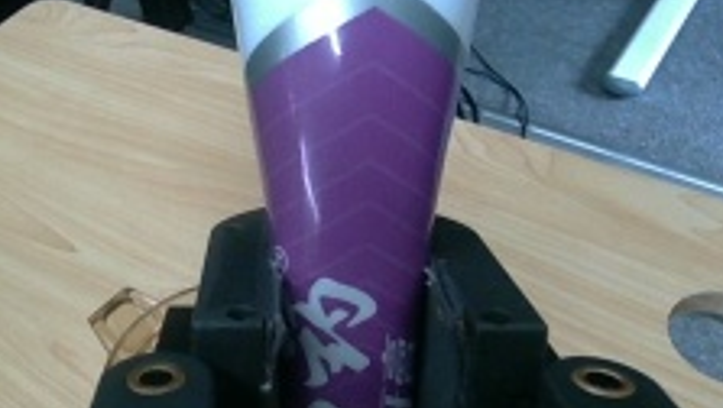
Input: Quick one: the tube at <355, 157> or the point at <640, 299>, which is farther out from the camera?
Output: point at <640, 299>
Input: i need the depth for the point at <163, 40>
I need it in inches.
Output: 20.7
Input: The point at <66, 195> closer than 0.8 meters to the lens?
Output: Yes.
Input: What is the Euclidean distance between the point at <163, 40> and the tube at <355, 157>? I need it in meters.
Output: 0.486
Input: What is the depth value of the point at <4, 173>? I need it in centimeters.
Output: 43.3
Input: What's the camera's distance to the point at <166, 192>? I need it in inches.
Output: 16.4
